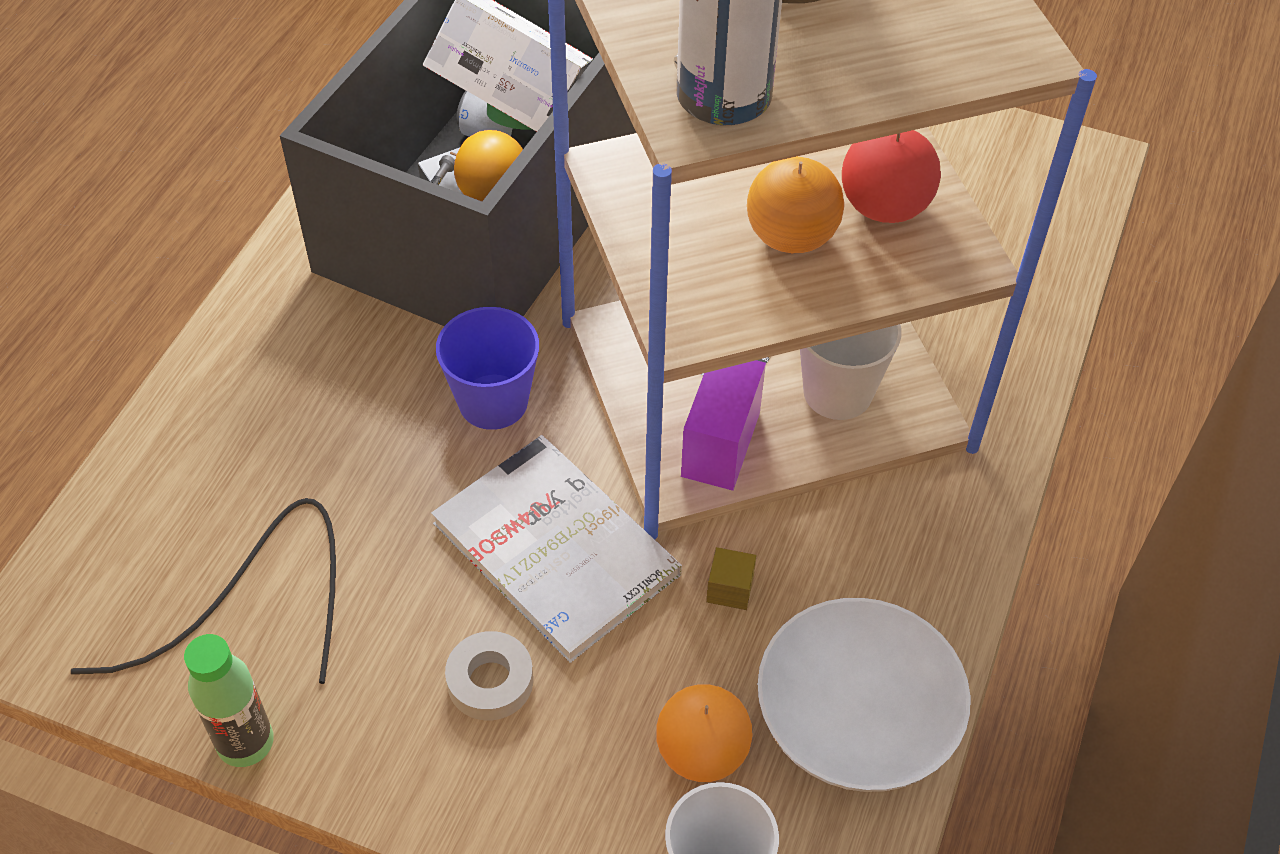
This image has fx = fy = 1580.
The camera's distance to pixel <1241, 20> comes out to 9.5 ft.
Relative to the camera, the bowl near <863, 694> sits at a depth of 4.0 ft.
From the viewpoint of this photo, pixel <538, 117> is 4.5 ft away.
